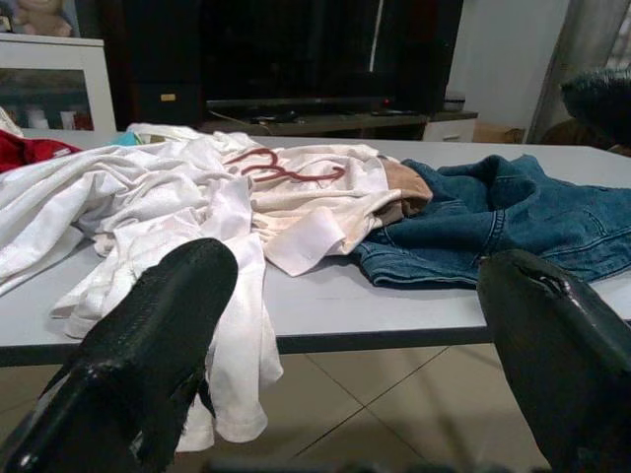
The depth of the spot at (181, 277) is 7.7 centimetres.
As the crow flies, the spot at (181, 277) to the spot at (14, 336) is 25.8 centimetres.
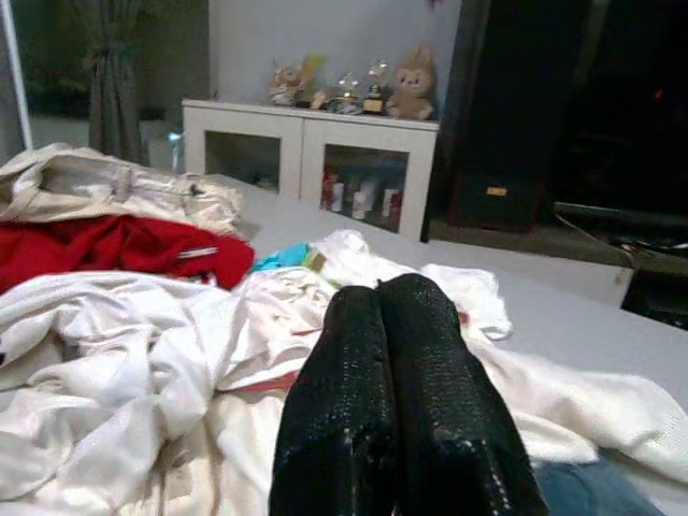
The depth of the spot at (66, 312) is 32.5 centimetres.
As the crow flies, the spot at (29, 428) to the spot at (46, 435) is 1.5 centimetres.
